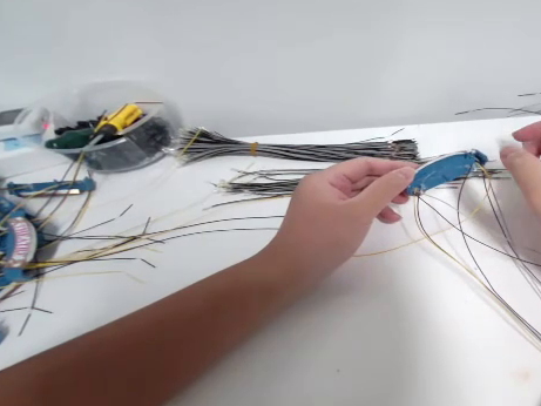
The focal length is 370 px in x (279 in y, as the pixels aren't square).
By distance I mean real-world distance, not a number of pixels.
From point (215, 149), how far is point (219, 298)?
0.223m

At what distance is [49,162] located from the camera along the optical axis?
1.478 feet

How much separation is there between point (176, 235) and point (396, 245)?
0.198 metres

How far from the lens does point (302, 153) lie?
1.313 feet

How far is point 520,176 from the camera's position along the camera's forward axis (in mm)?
217

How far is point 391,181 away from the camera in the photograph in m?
0.264

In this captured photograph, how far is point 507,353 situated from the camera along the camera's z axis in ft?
0.712

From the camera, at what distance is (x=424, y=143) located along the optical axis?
377 millimetres

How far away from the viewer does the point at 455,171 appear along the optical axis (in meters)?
0.277

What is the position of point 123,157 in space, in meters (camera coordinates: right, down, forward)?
(-0.135, -0.059, 0.428)

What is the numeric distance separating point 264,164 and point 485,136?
0.809 feet

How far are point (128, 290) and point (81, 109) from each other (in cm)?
30.5

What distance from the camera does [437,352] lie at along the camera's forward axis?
231mm

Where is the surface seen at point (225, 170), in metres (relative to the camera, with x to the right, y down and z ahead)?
(-0.040, -0.045, 0.414)

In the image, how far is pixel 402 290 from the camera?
0.267 meters

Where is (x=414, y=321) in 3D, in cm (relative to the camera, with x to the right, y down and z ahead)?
(10.4, 11.6, 25.0)
